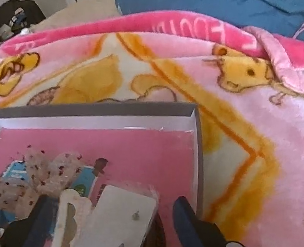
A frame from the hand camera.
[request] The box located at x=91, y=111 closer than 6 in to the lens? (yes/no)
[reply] no
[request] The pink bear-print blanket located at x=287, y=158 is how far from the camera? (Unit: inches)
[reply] The depth is 8.7 in.
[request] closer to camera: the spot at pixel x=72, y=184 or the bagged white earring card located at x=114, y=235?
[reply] The closer one is the bagged white earring card located at x=114, y=235.
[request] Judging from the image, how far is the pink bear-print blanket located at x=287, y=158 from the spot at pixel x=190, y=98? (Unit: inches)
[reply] ~6.1 in
